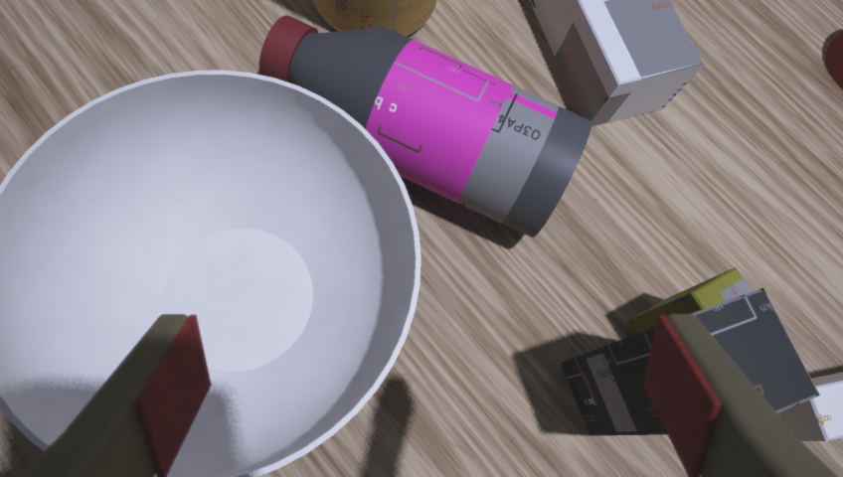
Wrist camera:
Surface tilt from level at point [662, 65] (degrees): 0 degrees
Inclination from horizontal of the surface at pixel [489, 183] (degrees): 58 degrees
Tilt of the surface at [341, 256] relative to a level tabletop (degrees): 38 degrees
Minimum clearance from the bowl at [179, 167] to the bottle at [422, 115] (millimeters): 8 mm
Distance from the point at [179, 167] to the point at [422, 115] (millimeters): 103 mm
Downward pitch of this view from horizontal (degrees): 70 degrees
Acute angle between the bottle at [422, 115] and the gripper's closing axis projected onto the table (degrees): 25 degrees
